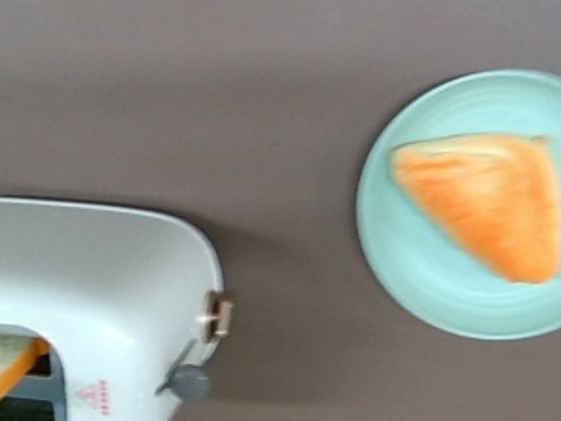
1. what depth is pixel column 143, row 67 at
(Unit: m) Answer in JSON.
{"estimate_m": 0.539}
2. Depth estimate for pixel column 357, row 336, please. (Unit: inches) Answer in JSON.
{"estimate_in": 22.7}
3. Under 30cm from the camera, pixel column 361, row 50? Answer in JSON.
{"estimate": false}
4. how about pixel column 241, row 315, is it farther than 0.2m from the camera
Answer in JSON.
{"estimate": true}
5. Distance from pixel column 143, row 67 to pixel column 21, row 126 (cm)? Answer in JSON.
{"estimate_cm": 10.8}
